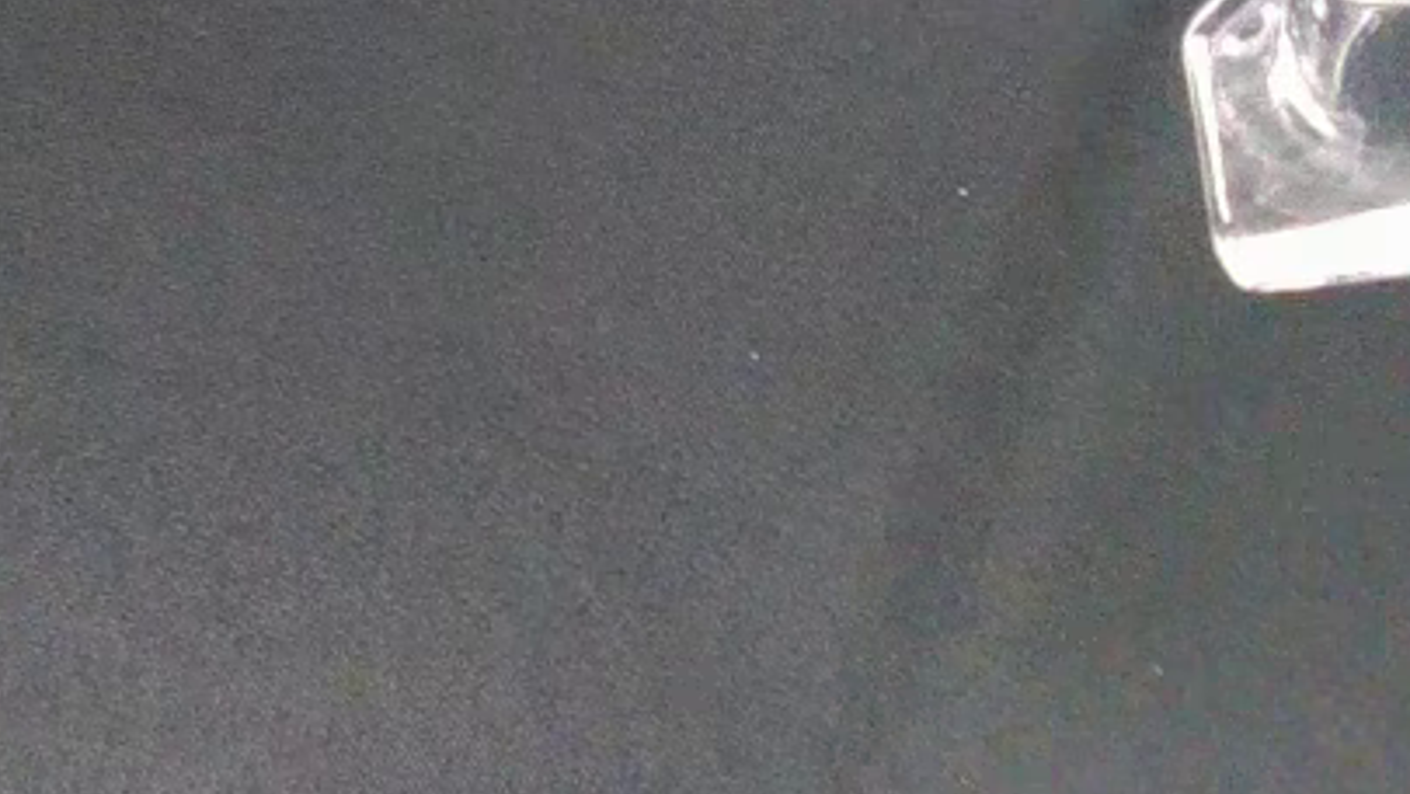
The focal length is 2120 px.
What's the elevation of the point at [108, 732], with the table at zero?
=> 0.0 inches
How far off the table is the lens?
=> 10.5 inches
